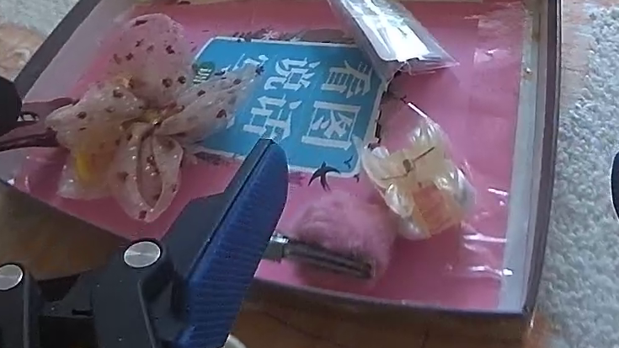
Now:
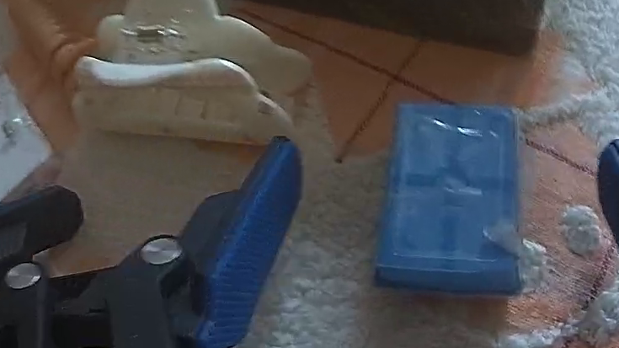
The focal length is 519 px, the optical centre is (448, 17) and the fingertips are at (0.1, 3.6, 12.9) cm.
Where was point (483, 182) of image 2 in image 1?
out of view
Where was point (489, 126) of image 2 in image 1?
out of view
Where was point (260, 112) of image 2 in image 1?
out of view
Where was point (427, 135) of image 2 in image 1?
out of view
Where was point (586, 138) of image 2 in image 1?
out of view
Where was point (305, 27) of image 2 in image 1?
[324, 330]
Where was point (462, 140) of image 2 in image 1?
out of view
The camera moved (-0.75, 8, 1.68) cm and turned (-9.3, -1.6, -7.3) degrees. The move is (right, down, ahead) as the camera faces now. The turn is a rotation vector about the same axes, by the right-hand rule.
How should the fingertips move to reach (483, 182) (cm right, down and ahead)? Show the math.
Match in image 1: out of view, so can't triangulate
Estimated depth ≈ 10.6 cm
Right of the camera = (x - centre x) · depth / focal length = (483 - 448) · 10.6 / 519 = 0.7 cm
Down from the camera = (y - centre y) · depth / focal length = (182 - 17) · 10.6 / 519 = 3.4 cm
Offset = (right, down, depth) - fingertips = (0.7, 3.4, 10.6) - (0.1, 3.6, 12.9) = (0.6, -0.2, -2.3) cm
Would the fingertips close on that exact spot? yes
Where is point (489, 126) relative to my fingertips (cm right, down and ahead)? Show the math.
Match in image 1: out of view, so can't triangulate
Estimated depth ≈ 11.5 cm
Right of the camera = (x - centre x) · depth / focal length = (489 - 448) · 11.5 / 519 = 0.9 cm
Down from the camera = (y - centre y) · depth / focal length = (126 - 17) · 11.5 / 519 = 2.4 cm
Offset = (right, down, depth) - fingertips = (0.9, 2.4, 11.5) - (0.1, 3.6, 12.9) = (0.8, -1.2, -1.4) cm
Would the fingertips close on that exact spot? maybe
